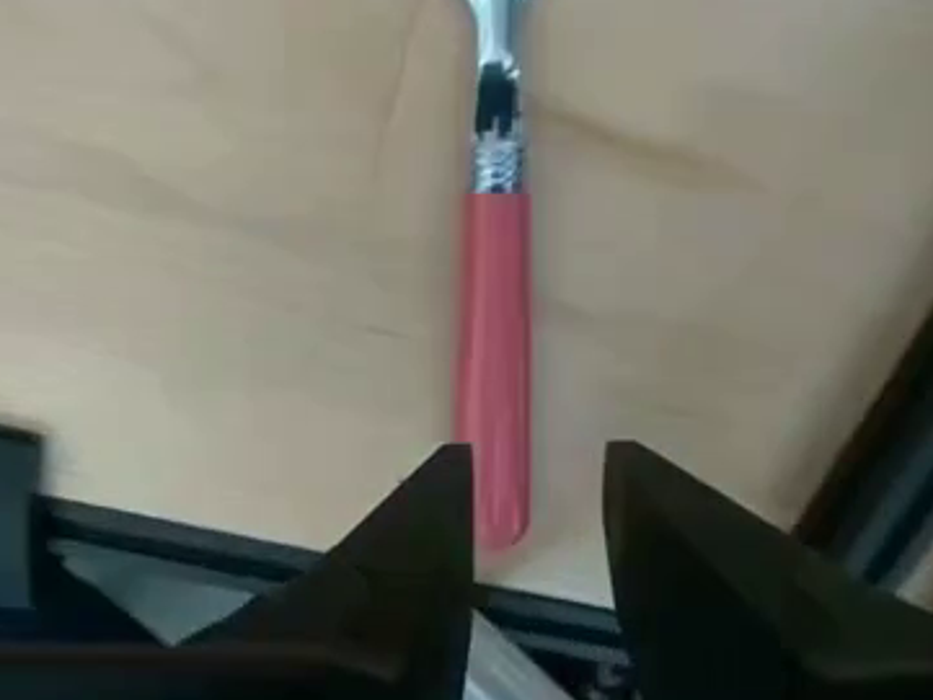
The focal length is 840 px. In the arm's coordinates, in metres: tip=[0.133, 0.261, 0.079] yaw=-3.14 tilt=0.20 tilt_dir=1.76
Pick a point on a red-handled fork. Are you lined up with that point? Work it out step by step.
Red-handled fork: at (497, 251)
Where the gripper would land: (489, 214)
Error right in the image ≈ 0.002 m
Error up in the image ≈ -0.009 m
Image right, in the arm's axes = (cos(yaw), sin(yaw)) = (cos(-3.14), sin(-3.14)) = (-1.000, -0.002)
Image up, in the arm's axes = (-sin(yaw), cos(yaw)) = (0.002, -1.000)
Move = error right × image right + error up × image up = 0.002 × (-1.000, -0.002) + (-0.009) × (0.002, -1.000) = (-0.002, 0.009) m
Goal = tip + move = (0.133, 0.261) + (-0.002, 0.009) = (0.131, 0.270) m
Distance to move = √((-0.002)² + 0.009²) = 0.009 m
Lined up (within 0.02 m)? 0.009 < 0.02, so yes
